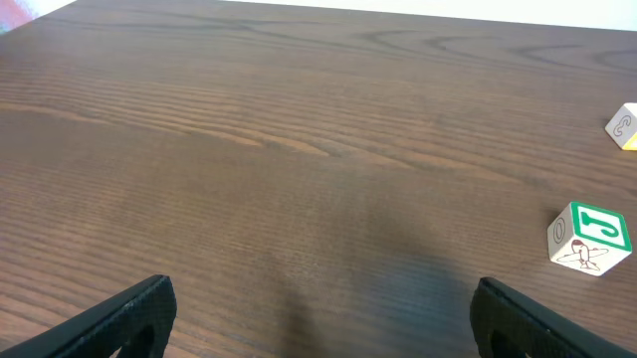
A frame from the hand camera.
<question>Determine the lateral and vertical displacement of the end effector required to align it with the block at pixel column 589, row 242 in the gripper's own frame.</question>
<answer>16.0 centimetres right, then 4.4 centimetres down</answer>
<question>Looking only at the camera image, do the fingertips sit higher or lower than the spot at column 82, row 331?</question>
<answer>Higher</answer>
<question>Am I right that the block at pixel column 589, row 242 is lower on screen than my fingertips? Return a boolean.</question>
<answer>False</answer>
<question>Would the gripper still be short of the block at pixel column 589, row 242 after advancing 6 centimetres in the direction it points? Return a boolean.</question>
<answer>True</answer>
